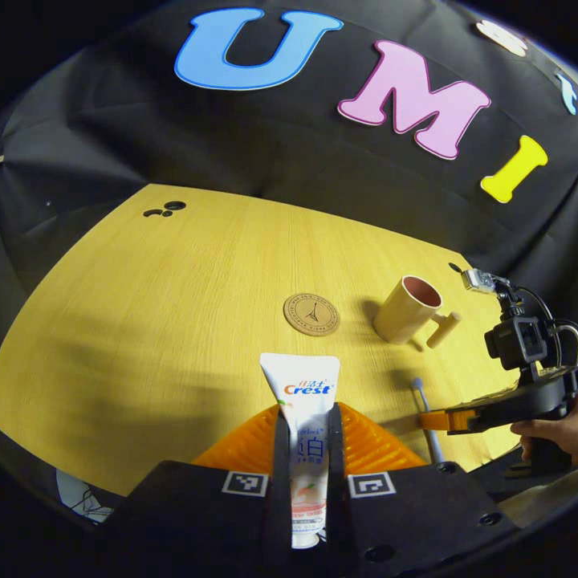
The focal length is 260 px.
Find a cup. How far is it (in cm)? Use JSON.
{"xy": [411, 306], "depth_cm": 36.0}
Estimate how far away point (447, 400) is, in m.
0.352
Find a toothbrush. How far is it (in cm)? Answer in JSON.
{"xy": [418, 382], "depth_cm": 35.8}
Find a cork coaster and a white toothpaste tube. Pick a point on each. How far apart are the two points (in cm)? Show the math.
Cork coaster: at (311, 314), depth ≈ 40.5 cm
White toothpaste tube: at (300, 374), depth ≈ 12.6 cm
Offset in the image plane ≈ 1.5 cm
Depth offset = 40.5 − 12.6 = 27.9 cm
Distance = √(offset in the image plane² + depth offset²) = √(1.5² + 27.9²) = 27.9 cm
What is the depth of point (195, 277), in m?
0.383
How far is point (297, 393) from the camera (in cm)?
12.4
